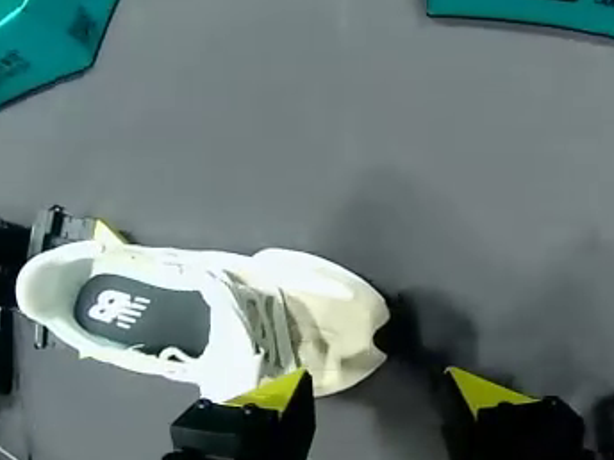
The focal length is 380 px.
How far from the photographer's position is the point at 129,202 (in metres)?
0.347

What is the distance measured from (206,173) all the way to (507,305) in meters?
0.273

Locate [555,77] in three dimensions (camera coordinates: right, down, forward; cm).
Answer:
(21.2, -13.8, 26.0)

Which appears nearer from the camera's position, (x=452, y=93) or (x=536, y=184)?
(x=536, y=184)

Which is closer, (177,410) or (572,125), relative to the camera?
(572,125)

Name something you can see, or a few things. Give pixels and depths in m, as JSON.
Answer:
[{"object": "insole", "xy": [129, 312], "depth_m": 0.284}, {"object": "shoe", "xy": [229, 327], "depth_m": 0.210}]

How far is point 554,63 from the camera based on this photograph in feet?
0.859

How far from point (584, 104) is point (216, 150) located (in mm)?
329

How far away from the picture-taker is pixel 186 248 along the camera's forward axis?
32.2 centimetres

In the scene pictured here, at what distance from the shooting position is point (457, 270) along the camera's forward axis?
264 millimetres

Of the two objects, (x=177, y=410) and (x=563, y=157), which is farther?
(x=177, y=410)

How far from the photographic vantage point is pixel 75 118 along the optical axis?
39.1 cm

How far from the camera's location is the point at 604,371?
220 millimetres

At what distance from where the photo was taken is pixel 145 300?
0.287 metres

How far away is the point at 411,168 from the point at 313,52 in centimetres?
14.2

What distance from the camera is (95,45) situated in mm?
391

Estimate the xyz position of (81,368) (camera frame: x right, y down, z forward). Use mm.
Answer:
(-254, 145, 341)

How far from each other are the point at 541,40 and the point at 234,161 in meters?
0.301
